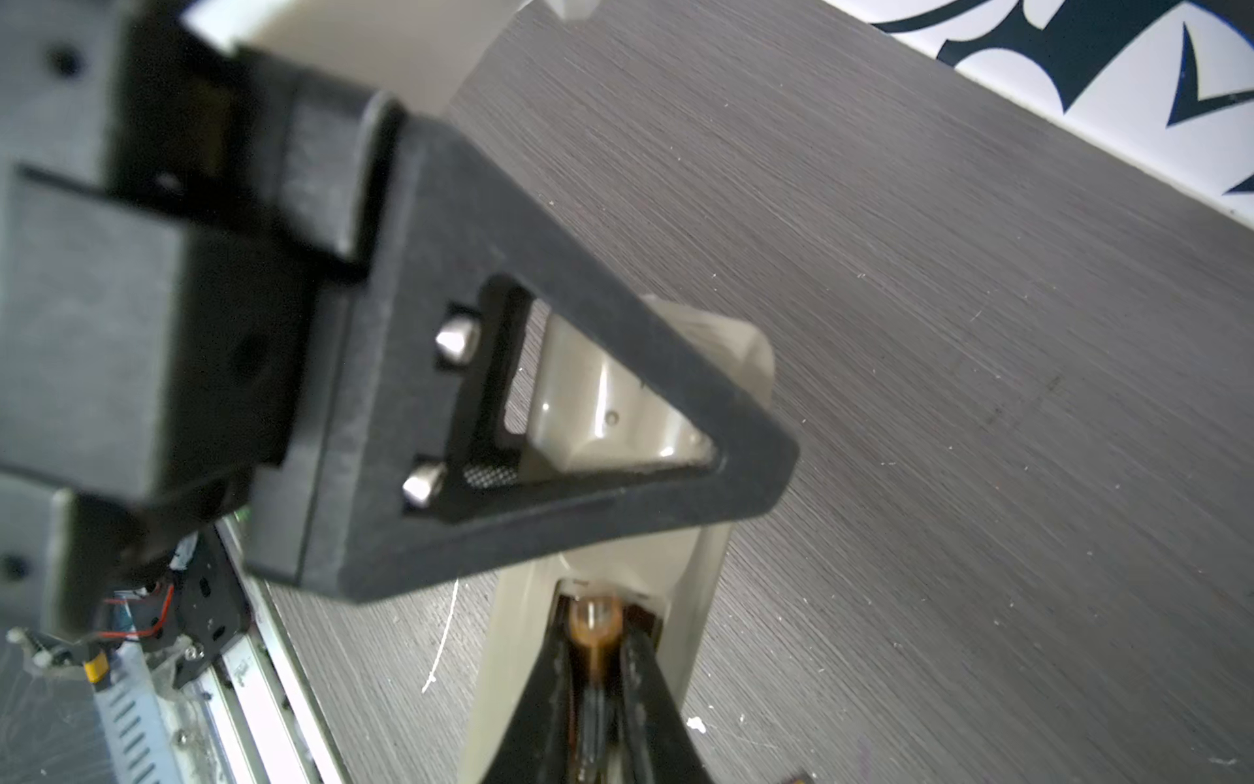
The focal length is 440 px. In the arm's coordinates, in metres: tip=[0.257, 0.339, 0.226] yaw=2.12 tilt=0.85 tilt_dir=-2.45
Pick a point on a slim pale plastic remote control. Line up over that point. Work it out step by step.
Slim pale plastic remote control: pixel (695, 598)
Spot straight below the gripper: (594, 649)
Error right in the picture ≈ 0.022 m
Error up in the picture ≈ 0.009 m
Picture right, in the arm's axes = (cos(yaw), sin(yaw)) = (cos(2.12), sin(2.12)) = (-0.522, 0.853)
Picture up, in the arm's axes = (-sin(yaw), cos(yaw)) = (-0.853, -0.522)
Move = error right × picture right + error up × picture up = 0.022 × (-0.522, 0.853) + 0.009 × (-0.853, -0.522) = (-0.019, 0.014) m
Target = tip + move = (0.257, 0.339) + (-0.019, 0.014) = (0.238, 0.353) m
Length of the move = √((-0.019)² + 0.014²) = 0.024 m
Lined up to begin with (within 0.02 m)? 0.024 ≥ 0.02, so no
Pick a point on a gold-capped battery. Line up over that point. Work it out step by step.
Gold-capped battery: pixel (595, 621)
Spot straight below the gripper: (594, 649)
Error right in the picture ≈ 0.002 m
Error up in the picture ≈ 0.005 m
Picture right, in the arm's axes = (cos(yaw), sin(yaw)) = (cos(2.12), sin(2.12)) = (-0.522, 0.853)
Picture up, in the arm's axes = (-sin(yaw), cos(yaw)) = (-0.853, -0.522)
Move = error right × picture right + error up × picture up = 0.002 × (-0.522, 0.853) + 0.005 × (-0.853, -0.522) = (-0.005, -0.001) m
Target = tip + move = (0.257, 0.339) + (-0.005, -0.001) = (0.252, 0.338) m
Length of the move = √((-0.005)² + (-0.001)²) = 0.005 m
Lined up to begin with (within 0.02 m)? 0.005 < 0.02, so yes
